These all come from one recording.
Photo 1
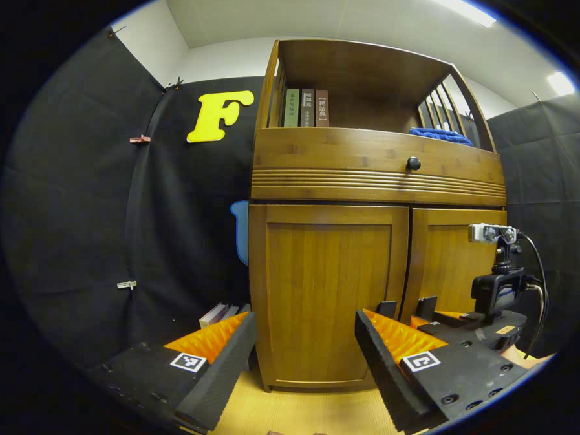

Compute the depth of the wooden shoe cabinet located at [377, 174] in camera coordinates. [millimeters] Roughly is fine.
It's about 310 mm away.
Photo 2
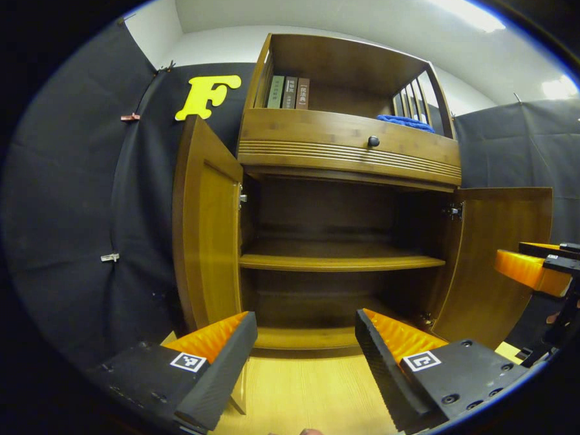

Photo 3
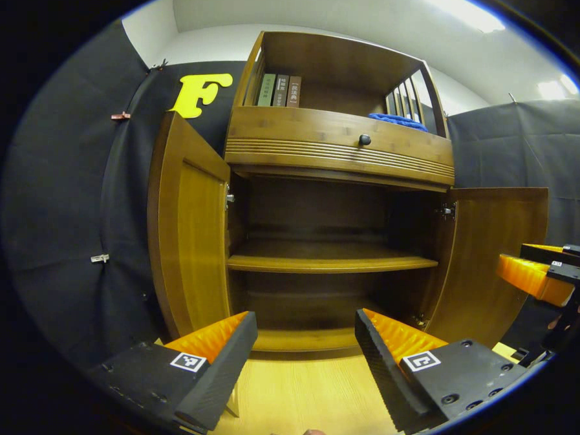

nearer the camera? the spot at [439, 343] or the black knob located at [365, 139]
The spot at [439, 343] is the nearer one.
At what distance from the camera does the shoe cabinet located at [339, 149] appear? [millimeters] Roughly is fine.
Around 371 mm.
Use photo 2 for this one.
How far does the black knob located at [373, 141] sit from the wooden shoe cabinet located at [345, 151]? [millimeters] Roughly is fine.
Best guess: 62 mm.
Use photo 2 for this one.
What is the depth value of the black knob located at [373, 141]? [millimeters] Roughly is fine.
The depth is 362 mm.
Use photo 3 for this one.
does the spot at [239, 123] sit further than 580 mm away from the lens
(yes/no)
No.
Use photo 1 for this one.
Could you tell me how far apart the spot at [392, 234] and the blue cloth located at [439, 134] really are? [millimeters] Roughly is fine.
I'd say 282 mm.
